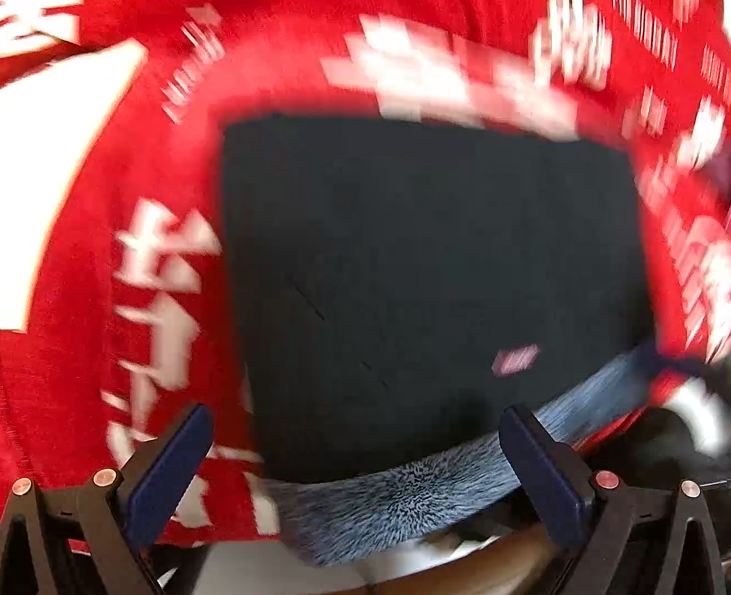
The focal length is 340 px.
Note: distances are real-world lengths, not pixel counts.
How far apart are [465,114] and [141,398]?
0.327 m

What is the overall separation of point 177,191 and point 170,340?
3.80 inches

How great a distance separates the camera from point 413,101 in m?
0.265

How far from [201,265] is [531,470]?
0.583 feet

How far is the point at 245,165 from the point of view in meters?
0.160

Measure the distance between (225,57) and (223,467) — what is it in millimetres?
357

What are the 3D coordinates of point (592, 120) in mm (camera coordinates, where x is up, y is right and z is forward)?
(269, 349, 390)

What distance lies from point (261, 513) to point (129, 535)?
0.098 m

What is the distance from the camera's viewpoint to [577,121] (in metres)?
0.358

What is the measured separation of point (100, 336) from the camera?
142 millimetres

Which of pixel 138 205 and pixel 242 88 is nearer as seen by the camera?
pixel 138 205

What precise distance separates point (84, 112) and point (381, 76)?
276 millimetres

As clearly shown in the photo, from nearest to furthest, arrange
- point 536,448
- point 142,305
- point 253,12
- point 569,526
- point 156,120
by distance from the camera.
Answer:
point 569,526
point 536,448
point 142,305
point 156,120
point 253,12

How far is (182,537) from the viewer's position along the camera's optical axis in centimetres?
11.9

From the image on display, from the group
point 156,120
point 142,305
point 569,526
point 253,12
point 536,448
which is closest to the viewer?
point 569,526

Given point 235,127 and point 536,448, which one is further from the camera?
point 235,127

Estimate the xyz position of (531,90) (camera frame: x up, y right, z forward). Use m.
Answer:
(0.274, 0.223, 0.359)

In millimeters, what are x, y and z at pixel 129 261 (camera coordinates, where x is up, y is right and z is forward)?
(21, -132, 161)

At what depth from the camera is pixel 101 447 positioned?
12.2 cm

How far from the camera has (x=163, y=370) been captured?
14.6 centimetres

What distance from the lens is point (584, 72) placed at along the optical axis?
440 mm

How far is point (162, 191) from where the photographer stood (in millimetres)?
184

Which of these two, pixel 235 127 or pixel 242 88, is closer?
pixel 235 127
